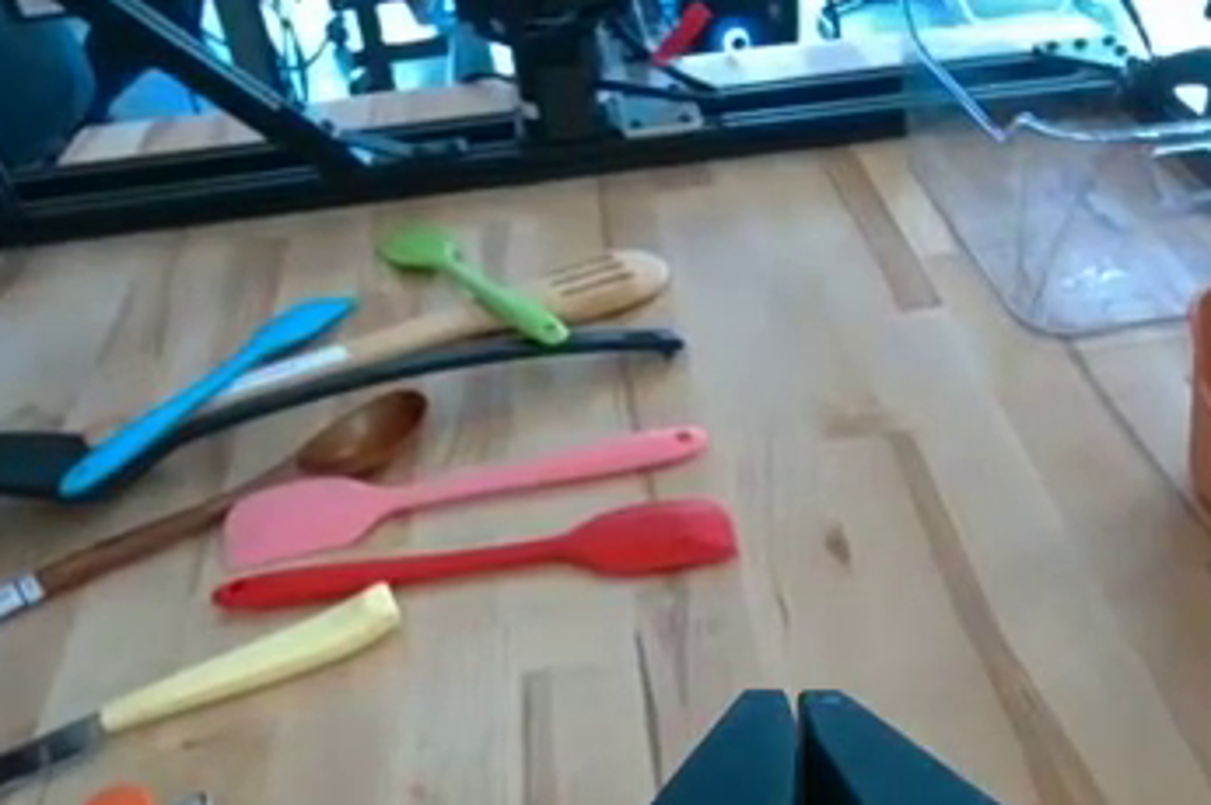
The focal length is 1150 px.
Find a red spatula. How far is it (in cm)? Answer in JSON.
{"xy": [645, 540], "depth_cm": 45.8}
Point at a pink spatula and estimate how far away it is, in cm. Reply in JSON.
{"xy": [302, 516], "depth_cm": 48.1}
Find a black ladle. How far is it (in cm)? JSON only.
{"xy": [5, 463], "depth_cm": 49.1}
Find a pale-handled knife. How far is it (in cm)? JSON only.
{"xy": [355, 621], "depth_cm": 42.6}
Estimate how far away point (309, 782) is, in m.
0.387
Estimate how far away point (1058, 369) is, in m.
0.534
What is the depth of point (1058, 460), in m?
0.487
